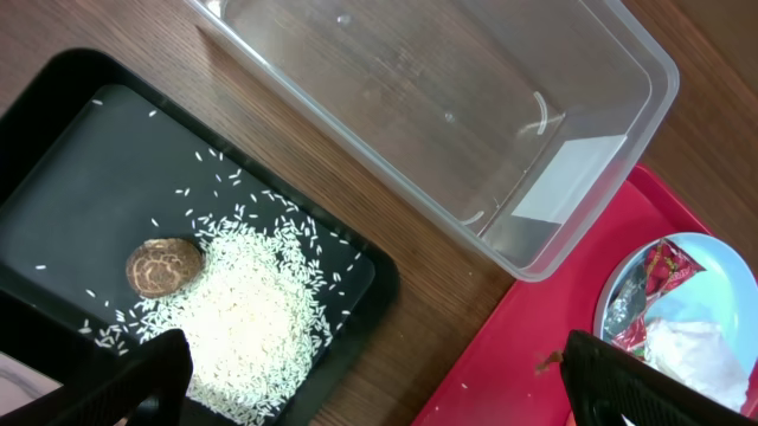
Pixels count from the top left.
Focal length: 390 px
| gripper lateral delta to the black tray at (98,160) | Left by 20 cm |
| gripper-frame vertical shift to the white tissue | Down by 18 cm |
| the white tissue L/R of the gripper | Right |
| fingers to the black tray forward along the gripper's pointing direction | 19 cm |
